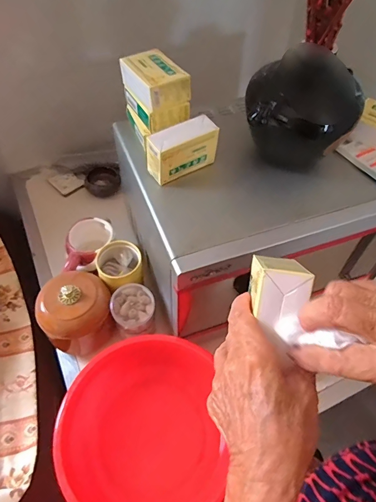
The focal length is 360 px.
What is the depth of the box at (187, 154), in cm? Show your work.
Opposite edges: (146, 164), (219, 133)
Real size: about 11.8 cm
Apparent size = sqrt((219 - 146)^2 + (164 - 133)^2) = 79 px
Depth = focal length * real size / apparent size = 360 * 11.8 / 79 = 53.8 cm
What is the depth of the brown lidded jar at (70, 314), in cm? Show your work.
Opposite edges: (75, 270), (75, 357)
Real size: about 15.6 cm
Apparent size = 357 - 270 = 87 px
Depth = focal length * real size / apparent size = 360 * 15.6 / 87 = 64.6 cm
